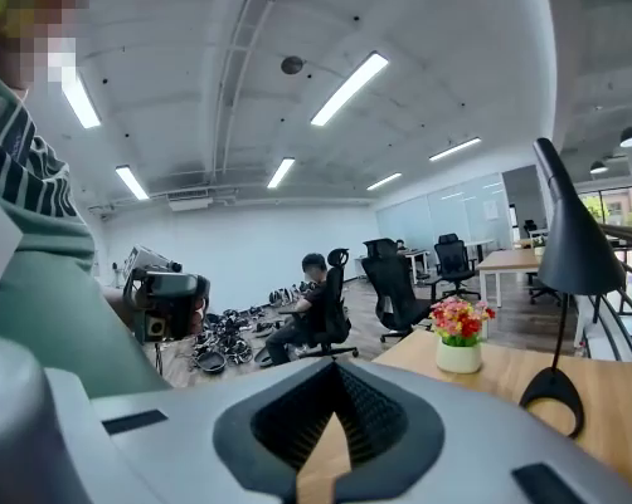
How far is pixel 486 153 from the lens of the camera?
10.934ft

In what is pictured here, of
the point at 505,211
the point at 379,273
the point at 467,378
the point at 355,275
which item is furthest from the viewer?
the point at 355,275

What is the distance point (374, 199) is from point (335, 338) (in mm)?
5601

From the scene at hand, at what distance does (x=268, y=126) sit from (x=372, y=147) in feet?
9.035

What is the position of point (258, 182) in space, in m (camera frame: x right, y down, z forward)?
(-1.324, -1.589, 4.252)

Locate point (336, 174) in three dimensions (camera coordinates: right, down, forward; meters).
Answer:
(0.615, -2.451, 5.759)

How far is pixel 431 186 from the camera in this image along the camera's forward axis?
4.697 metres

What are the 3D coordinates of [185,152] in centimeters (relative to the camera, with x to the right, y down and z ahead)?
(-237.6, -181.2, 297.5)

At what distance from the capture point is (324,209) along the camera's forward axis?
5.914 metres

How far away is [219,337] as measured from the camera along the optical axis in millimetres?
3035

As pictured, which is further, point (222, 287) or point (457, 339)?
point (222, 287)

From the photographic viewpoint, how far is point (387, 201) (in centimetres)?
590.1

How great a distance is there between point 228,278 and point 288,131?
3.532 meters

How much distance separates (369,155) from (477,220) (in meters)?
3.400

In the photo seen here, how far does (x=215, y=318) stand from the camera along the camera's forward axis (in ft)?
12.675

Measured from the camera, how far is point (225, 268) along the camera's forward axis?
4.487 metres

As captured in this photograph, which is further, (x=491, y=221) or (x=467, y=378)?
(x=491, y=221)

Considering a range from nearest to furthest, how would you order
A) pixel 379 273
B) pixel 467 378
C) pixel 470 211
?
pixel 467 378, pixel 379 273, pixel 470 211

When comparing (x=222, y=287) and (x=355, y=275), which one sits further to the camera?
(x=355, y=275)

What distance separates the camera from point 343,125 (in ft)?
11.530

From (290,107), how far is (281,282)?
3932mm

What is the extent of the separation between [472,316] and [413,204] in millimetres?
5699

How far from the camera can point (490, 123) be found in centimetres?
296.2
